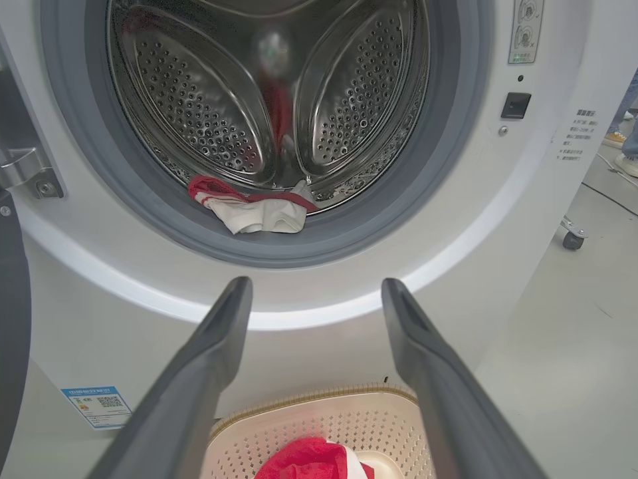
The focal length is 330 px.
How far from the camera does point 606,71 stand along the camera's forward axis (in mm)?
231

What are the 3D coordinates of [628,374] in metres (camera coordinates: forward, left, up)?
(0.571, -0.576, -0.253)

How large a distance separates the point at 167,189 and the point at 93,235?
73 mm

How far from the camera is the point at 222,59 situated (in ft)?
1.719

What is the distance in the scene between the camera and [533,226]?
1.040ft

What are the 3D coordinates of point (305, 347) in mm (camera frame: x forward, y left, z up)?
(385, 16, -129)

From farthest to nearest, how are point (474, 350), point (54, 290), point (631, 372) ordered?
point (631, 372) > point (474, 350) > point (54, 290)

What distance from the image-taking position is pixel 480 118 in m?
0.261

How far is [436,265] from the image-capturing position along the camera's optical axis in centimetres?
34.2

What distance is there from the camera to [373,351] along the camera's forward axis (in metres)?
0.412

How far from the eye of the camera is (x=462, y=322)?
403 millimetres

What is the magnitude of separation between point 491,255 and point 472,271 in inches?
1.03

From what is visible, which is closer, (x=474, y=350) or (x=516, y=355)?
(x=474, y=350)

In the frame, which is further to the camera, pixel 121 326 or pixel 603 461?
pixel 603 461

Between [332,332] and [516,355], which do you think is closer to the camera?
[332,332]

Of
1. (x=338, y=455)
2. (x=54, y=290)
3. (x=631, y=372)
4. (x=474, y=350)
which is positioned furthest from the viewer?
(x=631, y=372)

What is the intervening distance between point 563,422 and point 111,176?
693 millimetres

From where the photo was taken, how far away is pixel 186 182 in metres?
0.334

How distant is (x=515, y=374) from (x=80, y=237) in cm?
66.9

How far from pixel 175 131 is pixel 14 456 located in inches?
20.87

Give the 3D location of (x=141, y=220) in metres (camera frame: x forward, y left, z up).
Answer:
(0.275, 0.152, 0.016)

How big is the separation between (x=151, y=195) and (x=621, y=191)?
1.616 m

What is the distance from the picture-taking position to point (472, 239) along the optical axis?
1.063 ft
